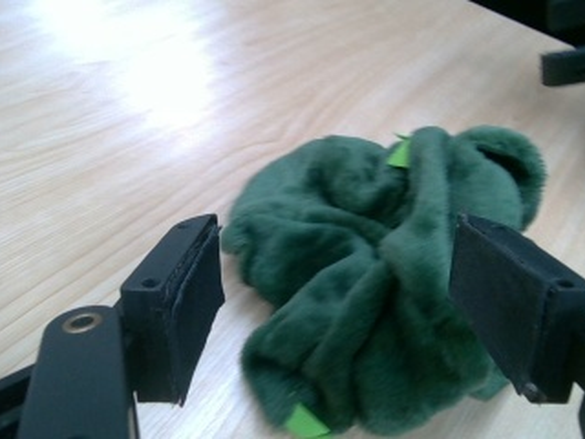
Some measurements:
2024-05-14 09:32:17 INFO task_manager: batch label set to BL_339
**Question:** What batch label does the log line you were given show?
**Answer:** The batch label is BL_339.

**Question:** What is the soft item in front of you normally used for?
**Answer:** Wiping or drying things

**Question:** Estimate depth: the surface at (494, 72). In cm, please. Tell me briefly.
**Answer:** Somewhere near 37.2 centimetres.

**Question:** Which one is more distant from the lens: the cloth @ (382, 275) or the surface at (85, 209)? Tell me briefly.
**Answer:** The surface at (85, 209), by depth.

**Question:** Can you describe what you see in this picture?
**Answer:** A crumpled, fuzzy dark green cloth with small bright green tabs lies on a light wood-grain surface, with the black fingers of my gripper on either side of it.

**Question:** How much distance separates the camera from the surface at (227, 41) (cm)? Tell me briefly.
**Answer:** It's roughly 35.7 centimetres from the lens.

**Question:** What depth would a depth sensor at the camera report for the surface at (467, 57) (cm)? Tell me briefly.
**Answer:** Looks like 38.3 centimetres.

